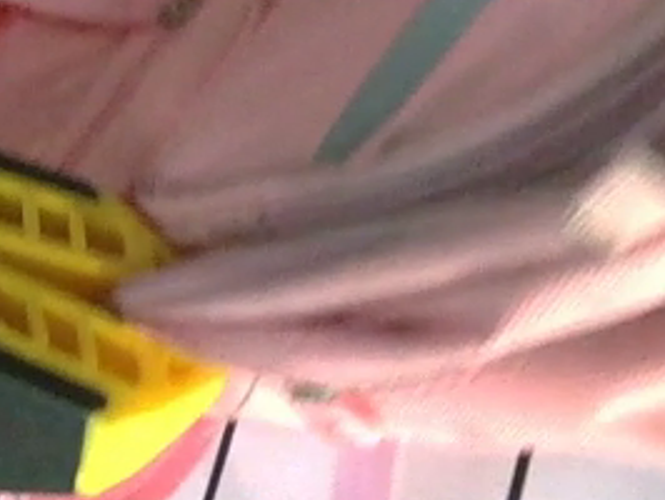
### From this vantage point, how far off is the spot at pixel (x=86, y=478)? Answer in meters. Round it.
0.20 m

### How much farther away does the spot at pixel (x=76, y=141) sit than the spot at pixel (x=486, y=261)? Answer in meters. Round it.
0.14 m

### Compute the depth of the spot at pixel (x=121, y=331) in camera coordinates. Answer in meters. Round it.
0.20 m

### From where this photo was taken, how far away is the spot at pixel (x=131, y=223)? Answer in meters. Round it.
0.22 m

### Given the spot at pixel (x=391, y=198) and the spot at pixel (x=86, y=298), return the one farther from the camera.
the spot at pixel (x=86, y=298)

